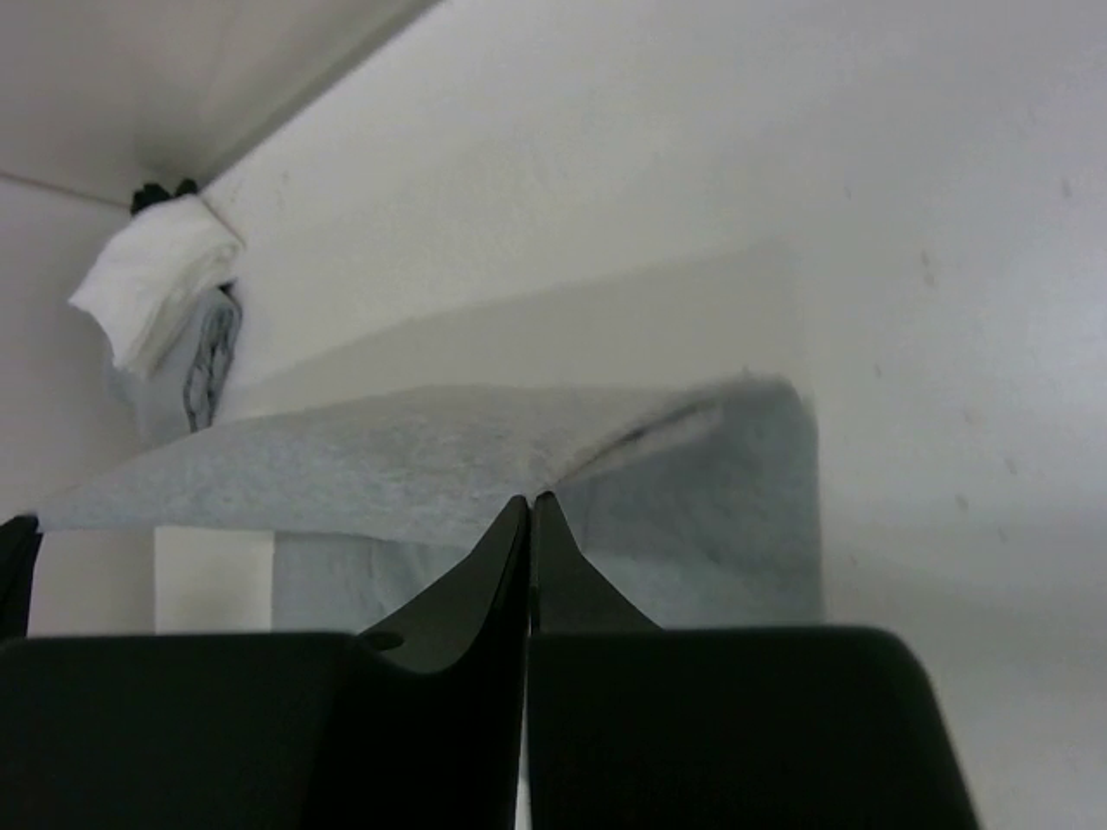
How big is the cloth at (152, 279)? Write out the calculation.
Physical size ≈ 14.5 cm
Endpoints: (107, 335), (209, 211)
Size in pixels = √((209 - 107)² + (335 - 211)²) = 161 px
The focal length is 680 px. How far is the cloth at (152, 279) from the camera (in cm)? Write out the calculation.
Distance from the camera = focal length × physical size / size in pixels = 680 × 14.5 / 161 = 61.2 cm
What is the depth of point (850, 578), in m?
0.255
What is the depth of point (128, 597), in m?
0.763
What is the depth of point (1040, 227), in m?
0.220
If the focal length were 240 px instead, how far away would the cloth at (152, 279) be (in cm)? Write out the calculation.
Distance from the camera = focal length × physical size / size in pixels = 240 × 14.5 / 161 = 21.6 cm
